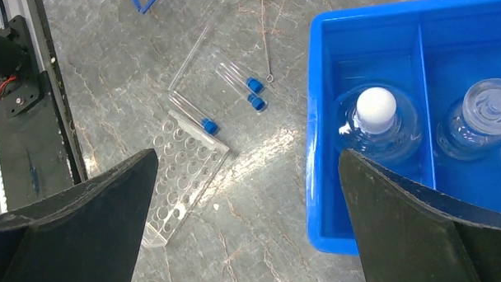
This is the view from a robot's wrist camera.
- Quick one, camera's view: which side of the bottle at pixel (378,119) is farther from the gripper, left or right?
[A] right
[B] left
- A
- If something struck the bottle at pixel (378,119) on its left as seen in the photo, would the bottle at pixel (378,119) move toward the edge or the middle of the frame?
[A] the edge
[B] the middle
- A
